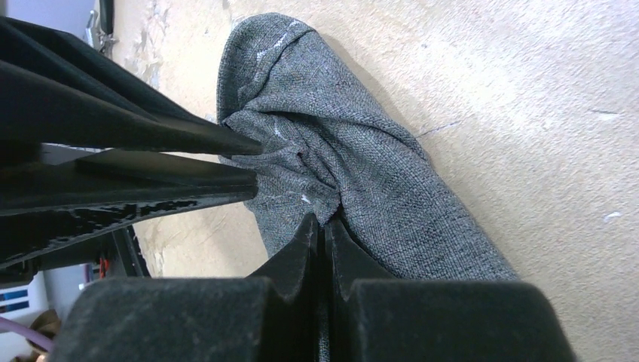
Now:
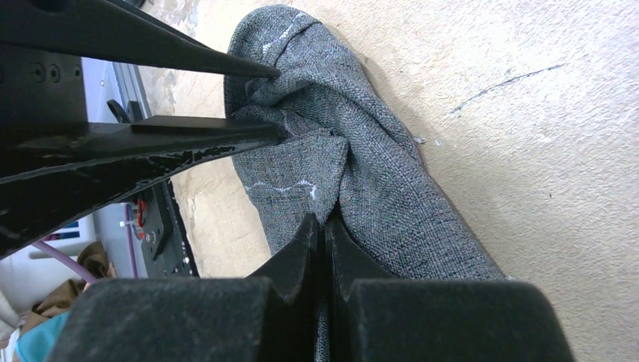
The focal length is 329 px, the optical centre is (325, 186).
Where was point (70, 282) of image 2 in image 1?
[17, 359]
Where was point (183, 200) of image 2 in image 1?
[150, 254]
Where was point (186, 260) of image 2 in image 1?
hidden
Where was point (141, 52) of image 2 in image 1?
moved
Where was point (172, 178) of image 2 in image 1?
[137, 233]
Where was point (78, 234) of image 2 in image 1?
[27, 304]
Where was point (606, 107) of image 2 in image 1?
[492, 151]
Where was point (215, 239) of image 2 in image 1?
hidden
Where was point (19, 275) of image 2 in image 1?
out of view
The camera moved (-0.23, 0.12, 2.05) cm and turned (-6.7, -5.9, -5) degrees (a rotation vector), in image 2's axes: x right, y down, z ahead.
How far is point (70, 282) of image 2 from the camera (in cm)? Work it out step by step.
In image 1: (17, 359)
Lens distortion: small
Corrected for the turn = (17, 359) rotated by (6.7, 5.9, 5) degrees = (77, 279)
Disparity in x = 77 - 70 = 7 px, too small to triangulate
Estimated depth ~ 60.7 cm
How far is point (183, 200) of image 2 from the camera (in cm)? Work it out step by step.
In image 1: (150, 254)
Lens distortion: small
Corrected for the turn = (150, 254) rotated by (6.7, 5.9, 5) degrees = (190, 199)
Disparity in x = 190 - 183 = 7 px, too small to triangulate
Estimated depth ~ 31.8 cm
